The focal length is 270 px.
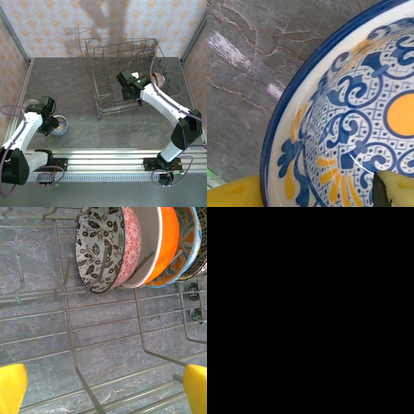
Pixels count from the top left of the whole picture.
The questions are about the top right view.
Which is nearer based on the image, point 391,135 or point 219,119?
point 391,135

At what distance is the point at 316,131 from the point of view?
11.7 cm

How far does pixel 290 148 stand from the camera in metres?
0.093

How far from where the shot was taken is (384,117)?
0.419ft

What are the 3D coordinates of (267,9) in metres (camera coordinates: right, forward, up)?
(-0.021, 0.131, 0.046)

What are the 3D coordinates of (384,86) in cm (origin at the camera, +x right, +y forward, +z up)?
(3.3, 12.0, 0.8)

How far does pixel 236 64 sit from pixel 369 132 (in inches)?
3.04

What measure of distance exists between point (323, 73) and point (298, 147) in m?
0.036

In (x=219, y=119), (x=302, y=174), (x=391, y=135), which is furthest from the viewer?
(x=219, y=119)

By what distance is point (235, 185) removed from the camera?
8.3 centimetres

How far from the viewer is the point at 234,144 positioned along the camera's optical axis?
0.545ft

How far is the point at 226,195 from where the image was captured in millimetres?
77

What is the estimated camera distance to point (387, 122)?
12.9 cm

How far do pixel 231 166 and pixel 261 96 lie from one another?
53mm

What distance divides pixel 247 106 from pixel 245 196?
0.274 ft

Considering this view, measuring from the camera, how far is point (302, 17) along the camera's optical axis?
0.132m

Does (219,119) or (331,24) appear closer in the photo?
(331,24)

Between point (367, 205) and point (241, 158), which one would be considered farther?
point (241, 158)

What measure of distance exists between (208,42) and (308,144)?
0.251 ft

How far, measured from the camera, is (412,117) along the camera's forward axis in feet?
0.418

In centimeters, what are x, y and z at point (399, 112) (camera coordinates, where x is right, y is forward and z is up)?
(4.2, 12.7, -0.4)

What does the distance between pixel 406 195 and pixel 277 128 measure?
0.129 feet

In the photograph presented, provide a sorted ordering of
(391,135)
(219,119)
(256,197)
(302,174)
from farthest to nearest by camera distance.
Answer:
1. (219,119)
2. (391,135)
3. (302,174)
4. (256,197)
